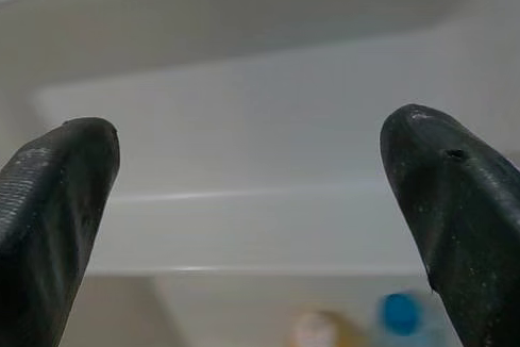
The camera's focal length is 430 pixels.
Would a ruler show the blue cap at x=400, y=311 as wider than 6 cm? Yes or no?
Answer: No.
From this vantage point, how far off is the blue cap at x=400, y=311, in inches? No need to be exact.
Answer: 13 in.
